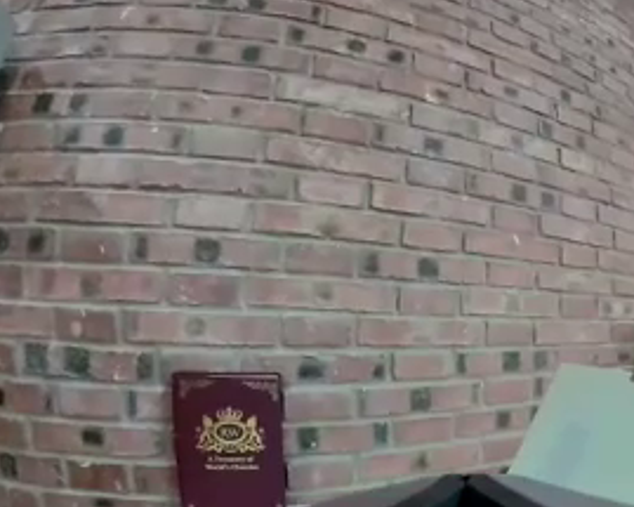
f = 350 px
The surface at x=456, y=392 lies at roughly 0.57 metres from the camera.
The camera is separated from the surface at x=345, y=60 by 0.65 metres.
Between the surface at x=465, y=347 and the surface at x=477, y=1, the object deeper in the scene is the surface at x=477, y=1.
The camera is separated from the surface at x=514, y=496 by 0.07 metres.
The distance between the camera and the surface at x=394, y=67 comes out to 0.65 metres.
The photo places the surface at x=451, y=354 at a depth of 0.58 metres.
